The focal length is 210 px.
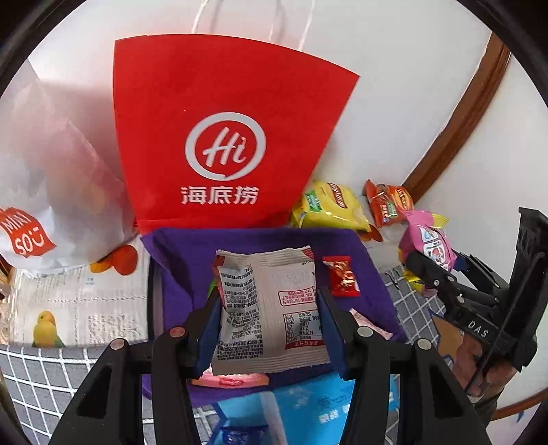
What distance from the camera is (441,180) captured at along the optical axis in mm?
455

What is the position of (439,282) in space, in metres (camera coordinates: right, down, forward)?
(0.138, 0.036, 0.127)

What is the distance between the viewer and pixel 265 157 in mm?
222

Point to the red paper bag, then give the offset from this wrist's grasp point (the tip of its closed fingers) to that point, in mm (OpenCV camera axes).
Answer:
[223,137], offset (-46, -134, 57)

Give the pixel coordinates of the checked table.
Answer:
[45,373]

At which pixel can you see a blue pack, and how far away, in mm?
(308, 407), 151 mm

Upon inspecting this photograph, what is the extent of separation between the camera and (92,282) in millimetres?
210

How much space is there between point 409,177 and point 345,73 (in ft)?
1.724

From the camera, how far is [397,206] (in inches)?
18.67

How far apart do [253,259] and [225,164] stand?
0.137m

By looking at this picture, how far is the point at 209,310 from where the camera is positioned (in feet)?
0.297

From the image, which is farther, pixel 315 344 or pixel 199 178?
pixel 199 178

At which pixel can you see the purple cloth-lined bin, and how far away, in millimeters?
[178, 260], 262 millimeters

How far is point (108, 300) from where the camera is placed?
20.6 centimetres

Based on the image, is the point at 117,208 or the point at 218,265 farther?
the point at 117,208

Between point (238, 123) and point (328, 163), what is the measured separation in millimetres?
281

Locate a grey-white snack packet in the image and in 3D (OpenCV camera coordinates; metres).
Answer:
(271, 315), at (0.001, 0.040, 0.103)

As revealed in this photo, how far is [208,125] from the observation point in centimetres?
17.1

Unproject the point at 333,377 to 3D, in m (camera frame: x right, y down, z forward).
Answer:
(0.067, 0.146, 0.178)

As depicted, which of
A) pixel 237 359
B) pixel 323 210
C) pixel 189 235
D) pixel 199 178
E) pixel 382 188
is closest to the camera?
pixel 237 359

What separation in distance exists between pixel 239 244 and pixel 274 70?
0.227m

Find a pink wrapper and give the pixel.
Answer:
[370,325]

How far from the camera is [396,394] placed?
0.565 feet
